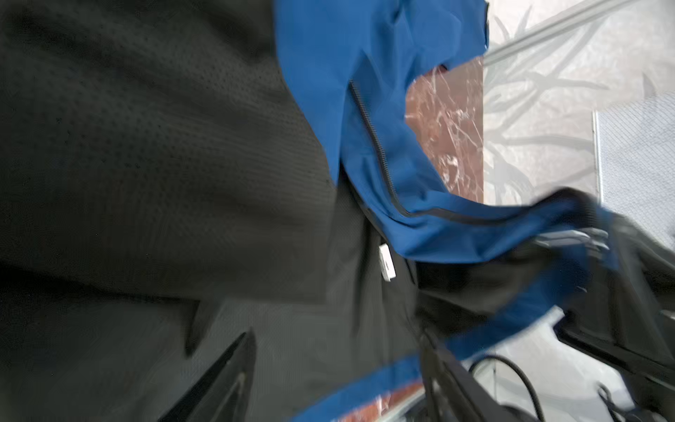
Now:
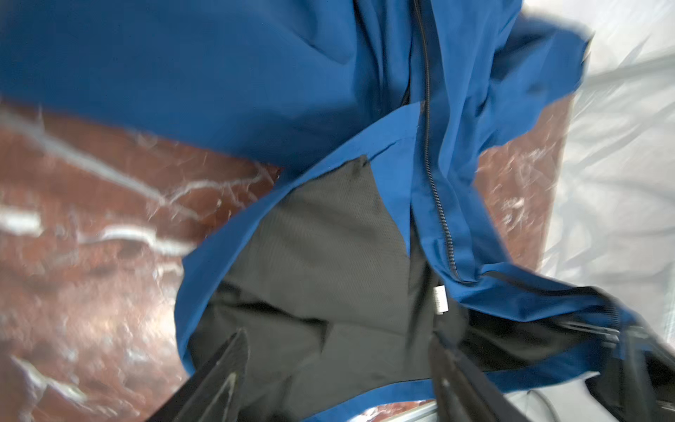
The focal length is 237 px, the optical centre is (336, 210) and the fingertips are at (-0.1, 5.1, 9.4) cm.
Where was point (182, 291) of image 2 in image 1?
out of view
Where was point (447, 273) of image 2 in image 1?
[385, 210]
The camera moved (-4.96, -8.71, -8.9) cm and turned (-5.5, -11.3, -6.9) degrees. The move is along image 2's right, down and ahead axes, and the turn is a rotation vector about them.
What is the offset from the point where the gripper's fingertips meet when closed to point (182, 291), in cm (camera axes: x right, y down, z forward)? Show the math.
In image 1: out of view, so can't triangulate
Estimated depth ≈ 17.3 cm
Right of the camera ≈ -11.2 cm
Down from the camera ≈ 5.5 cm
From the fingertips = (right, down, depth) - fingertips = (-11.2, 5.5, 17.3) - (-0.1, 5.1, 9.4) = (-11.1, 0.4, 7.9) cm
Between the fingers? no
